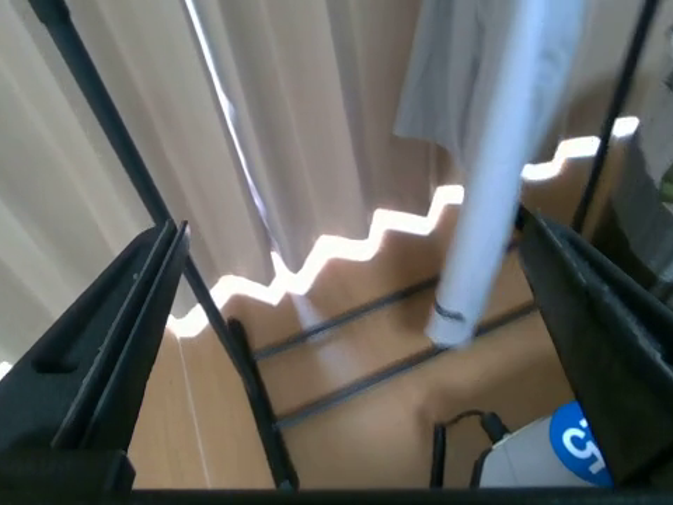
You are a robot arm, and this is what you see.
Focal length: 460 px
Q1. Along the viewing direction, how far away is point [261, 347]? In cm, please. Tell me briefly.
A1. Roughly 101.3 centimetres.

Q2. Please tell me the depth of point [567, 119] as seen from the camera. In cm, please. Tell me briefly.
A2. About 115.3 centimetres from the camera.

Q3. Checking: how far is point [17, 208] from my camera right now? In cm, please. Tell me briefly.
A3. Looks like 75.4 centimetres.

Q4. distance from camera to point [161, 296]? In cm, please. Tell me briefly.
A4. Looks like 12.9 centimetres.

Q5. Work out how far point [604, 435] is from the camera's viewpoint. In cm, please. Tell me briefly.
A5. Looks like 11.5 centimetres.

